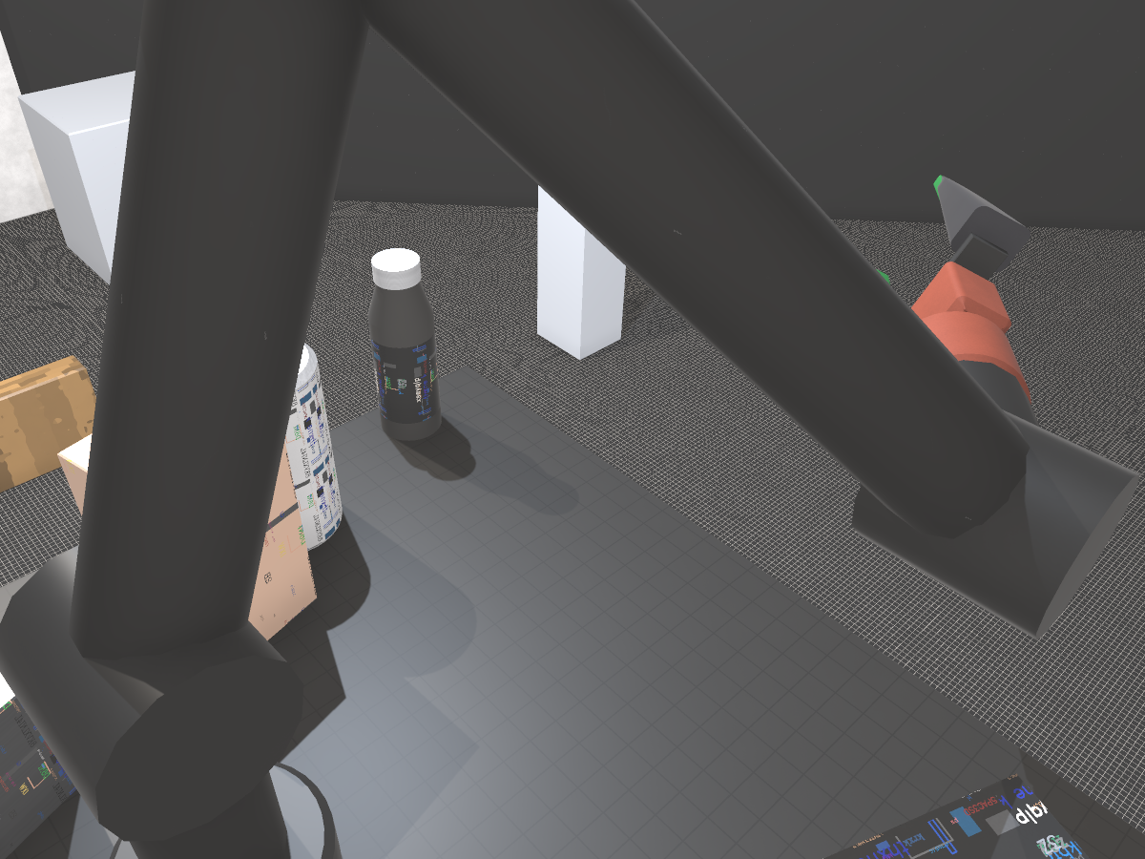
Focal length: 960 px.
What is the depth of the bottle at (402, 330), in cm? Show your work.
Real size ≈ 13.3 cm
Endpoints: (393, 248), (414, 439)
Size in pixels = √((414 - 393)² + (439 - 248)²) = 192 px
Distance = focal length × real size / size in pixels = 960 × 13.3 / 192 = 66.5 cm
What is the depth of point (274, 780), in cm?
42.5
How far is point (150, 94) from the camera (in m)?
0.23
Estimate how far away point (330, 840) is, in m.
0.41
